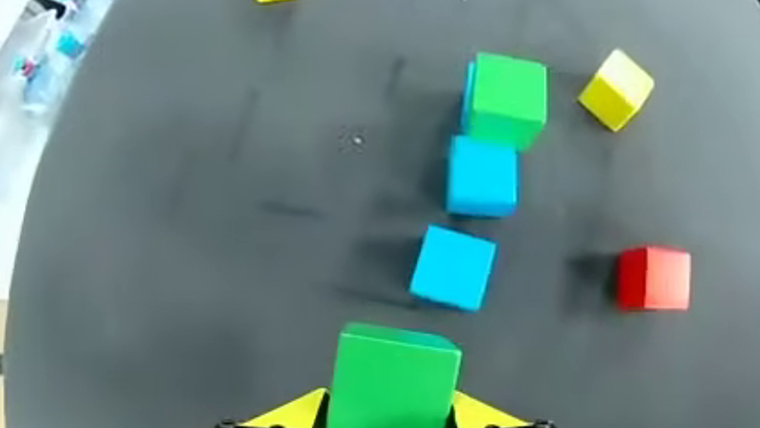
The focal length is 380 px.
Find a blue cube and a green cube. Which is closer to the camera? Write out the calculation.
Blue cube: pixel (457, 260), depth ≈ 15.8 cm
Green cube: pixel (392, 387), depth ≈ 8.8 cm
Compare the depths: 8.8 < 15.8
Closer: green cube
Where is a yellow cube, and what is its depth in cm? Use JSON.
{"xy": [617, 87], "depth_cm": 16.3}
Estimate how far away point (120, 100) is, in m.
0.23
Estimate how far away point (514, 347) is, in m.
0.18
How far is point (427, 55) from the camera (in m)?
0.21
